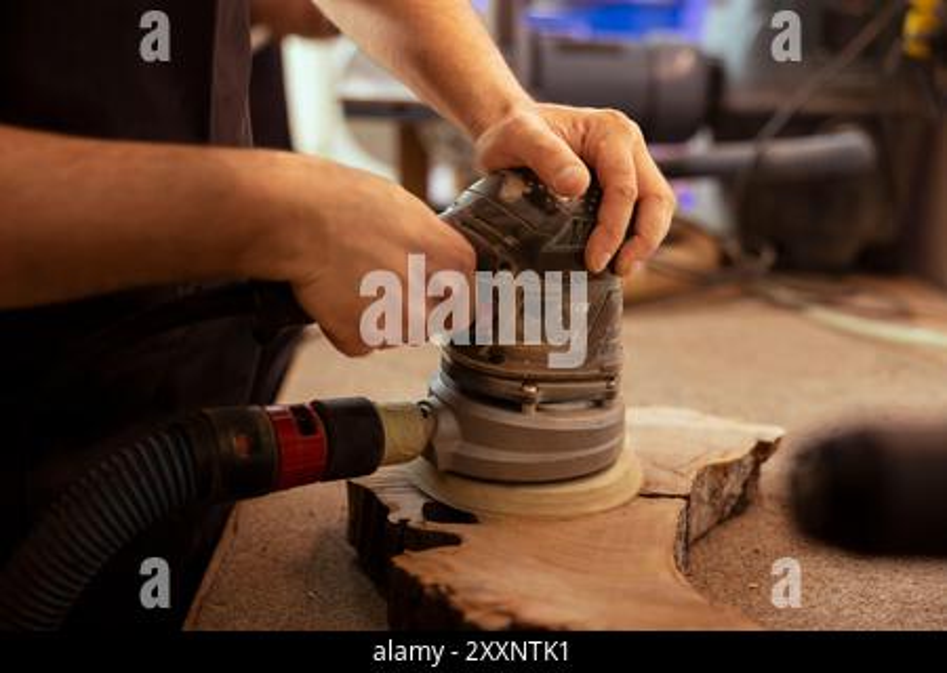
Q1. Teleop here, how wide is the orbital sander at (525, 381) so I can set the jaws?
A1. 11.9 cm.

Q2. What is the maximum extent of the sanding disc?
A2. 14.5 cm.

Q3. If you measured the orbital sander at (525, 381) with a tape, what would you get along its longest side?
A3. 22.1 cm.

